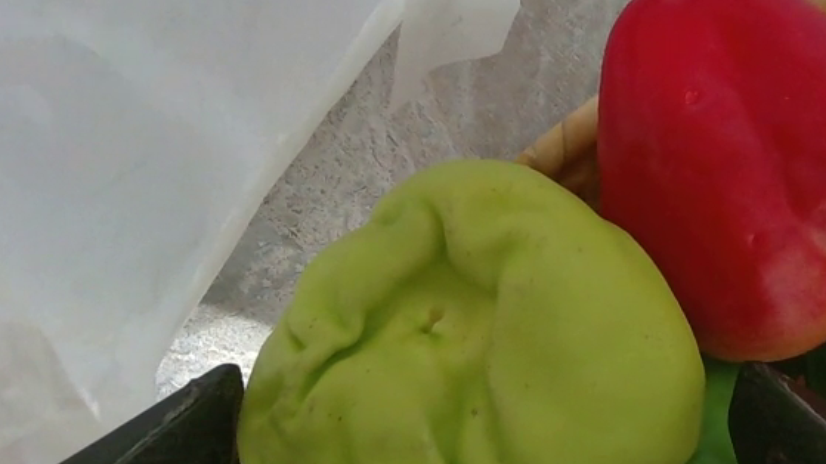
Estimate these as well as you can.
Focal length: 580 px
- If a scanner swept across the photo starting from its right edge, which would it reach first, the wrinkled green fruit at (473,376) or the red fruit at (755,152)?
= the red fruit
- If the red fruit at (755,152) tows the wrinkled green fruit at (473,376) behind it, which way is the pair heading in the image, right or left?
= right
